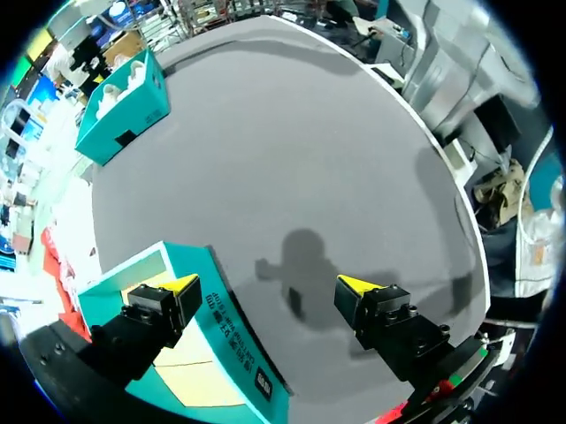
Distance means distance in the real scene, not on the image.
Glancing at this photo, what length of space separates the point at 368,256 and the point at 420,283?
0.499 ft

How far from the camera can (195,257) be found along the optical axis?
0.867 feet

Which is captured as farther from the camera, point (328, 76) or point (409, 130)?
point (328, 76)

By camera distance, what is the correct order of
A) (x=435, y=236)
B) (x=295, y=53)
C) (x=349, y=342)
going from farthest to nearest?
(x=295, y=53), (x=435, y=236), (x=349, y=342)

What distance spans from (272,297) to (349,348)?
190 mm

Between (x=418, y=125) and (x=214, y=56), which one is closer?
(x=418, y=125)

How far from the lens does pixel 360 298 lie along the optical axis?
78 mm

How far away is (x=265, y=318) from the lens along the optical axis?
0.294 m

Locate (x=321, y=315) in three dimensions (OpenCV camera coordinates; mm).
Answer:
(79, 186, 290)

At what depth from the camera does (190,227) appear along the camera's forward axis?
1.110ft

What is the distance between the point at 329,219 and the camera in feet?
1.076

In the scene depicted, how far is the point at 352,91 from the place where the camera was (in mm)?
401

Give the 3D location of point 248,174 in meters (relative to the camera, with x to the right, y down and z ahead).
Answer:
(-0.056, -0.072, 0.356)

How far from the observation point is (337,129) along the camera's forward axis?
37.1 cm

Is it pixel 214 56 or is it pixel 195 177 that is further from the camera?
pixel 214 56

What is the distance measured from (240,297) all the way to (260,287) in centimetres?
4.2

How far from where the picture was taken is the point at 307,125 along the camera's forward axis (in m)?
0.376

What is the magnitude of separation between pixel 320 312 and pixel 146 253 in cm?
29.1

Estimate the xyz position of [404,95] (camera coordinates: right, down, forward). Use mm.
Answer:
(608, -551, 606)

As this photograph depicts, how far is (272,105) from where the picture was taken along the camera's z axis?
39.5 centimetres

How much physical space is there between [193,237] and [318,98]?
42.8 cm

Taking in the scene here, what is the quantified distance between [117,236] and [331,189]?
51.6 centimetres

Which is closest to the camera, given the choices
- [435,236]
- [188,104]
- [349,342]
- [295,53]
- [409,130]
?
[349,342]
